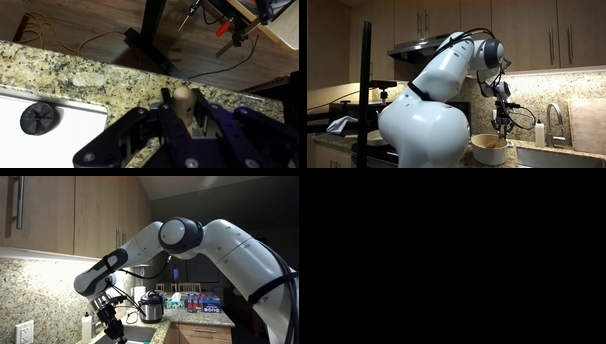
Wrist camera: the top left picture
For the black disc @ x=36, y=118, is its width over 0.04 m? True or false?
true
